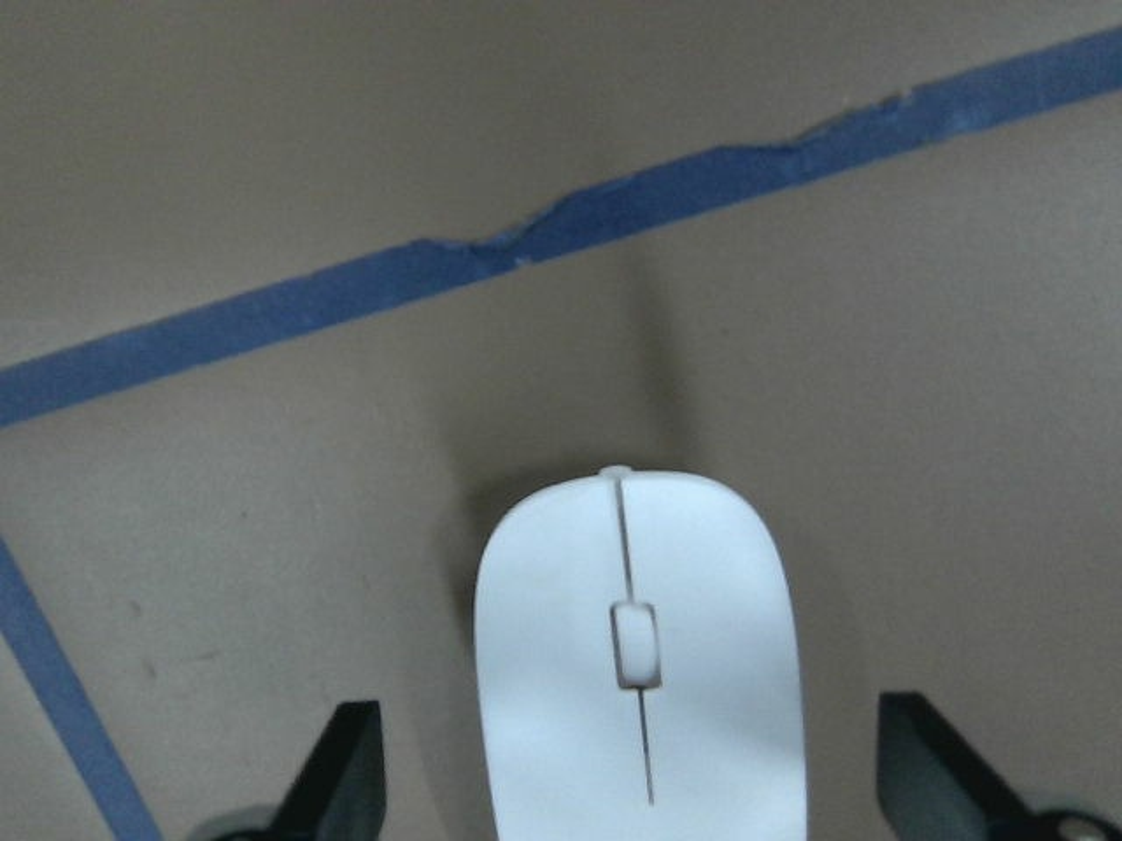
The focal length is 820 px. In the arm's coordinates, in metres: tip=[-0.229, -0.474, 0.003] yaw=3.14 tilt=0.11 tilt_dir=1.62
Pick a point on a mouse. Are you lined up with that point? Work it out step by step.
Mouse: at (637, 649)
Where the gripper would land: (624, 713)
Offset right in the picture ≈ 0.001 m
Offset up in the picture ≈ 0.021 m
Picture right, in the arm's axes = (cos(yaw), sin(yaw)) = (cos(3.14), sin(3.14)) = (-1.000, 0.002)
Picture up, in the arm's axes = (-sin(yaw), cos(yaw)) = (-0.002, -1.000)
Move = offset right * picture right + offset up * picture up = 0.001 * (-1.000, 0.002) + 0.021 * (-0.002, -1.000) = (-0.001, -0.021) m
Goal = tip + move = (-0.229, -0.474) + (-0.001, -0.021) = (-0.230, -0.495) m
Length of the move = sqrt((-0.001)^2 + (-0.021)^2) = 0.021 m
Lined up (within 0.02 m)? 0.021 >= 0.02, so no
